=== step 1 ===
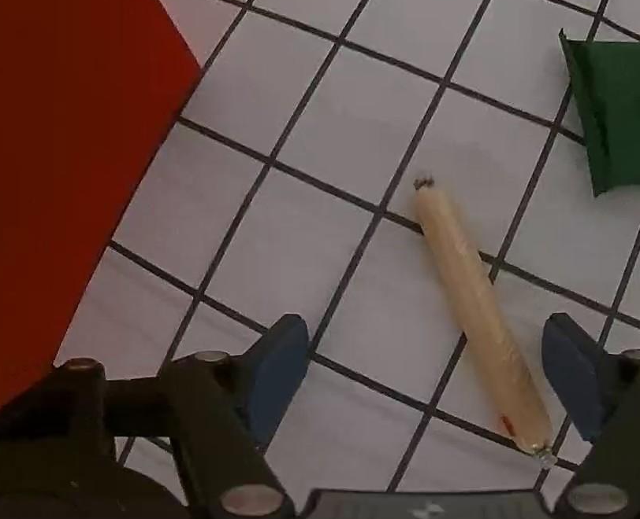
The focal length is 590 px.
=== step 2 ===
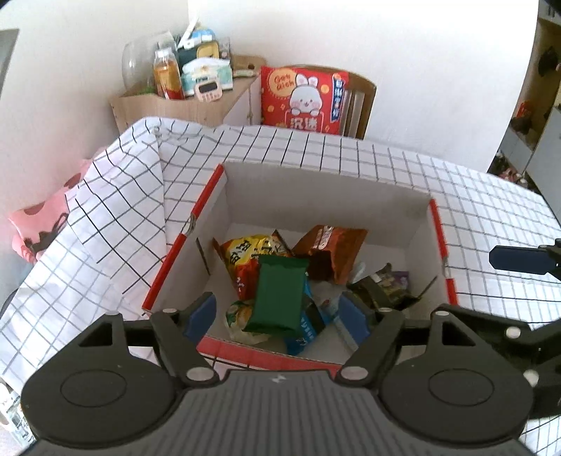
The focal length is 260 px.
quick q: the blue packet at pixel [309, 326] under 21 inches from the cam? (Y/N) Y.
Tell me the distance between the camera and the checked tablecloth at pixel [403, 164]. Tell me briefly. Around 20.1 inches.
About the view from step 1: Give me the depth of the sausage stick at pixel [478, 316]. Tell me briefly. 6.2 inches from the camera.
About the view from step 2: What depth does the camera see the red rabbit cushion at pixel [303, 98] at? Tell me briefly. Somewhere near 36.2 inches.
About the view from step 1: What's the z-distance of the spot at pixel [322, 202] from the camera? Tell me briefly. 6.9 inches or so.
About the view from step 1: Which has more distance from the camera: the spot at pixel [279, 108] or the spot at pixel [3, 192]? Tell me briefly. Probably the spot at pixel [279, 108].
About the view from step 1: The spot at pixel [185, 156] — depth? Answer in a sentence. It's 7.3 inches away.
